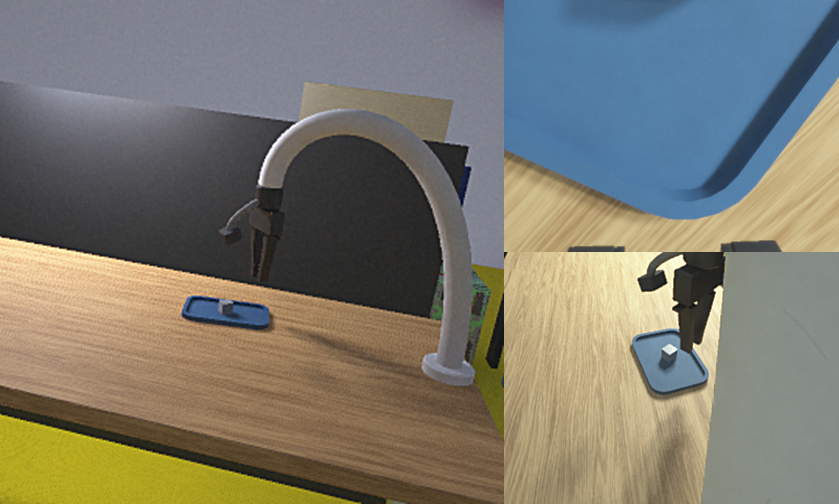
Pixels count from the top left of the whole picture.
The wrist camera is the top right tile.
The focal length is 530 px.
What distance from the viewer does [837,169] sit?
0.657ft

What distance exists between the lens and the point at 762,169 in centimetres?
18.4

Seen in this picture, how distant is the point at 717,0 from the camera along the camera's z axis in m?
0.164

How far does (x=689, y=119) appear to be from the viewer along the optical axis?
0.181 m

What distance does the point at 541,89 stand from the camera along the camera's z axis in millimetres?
171

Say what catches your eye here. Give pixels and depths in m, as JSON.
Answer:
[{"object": "tray", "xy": [647, 55], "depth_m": 0.169}]
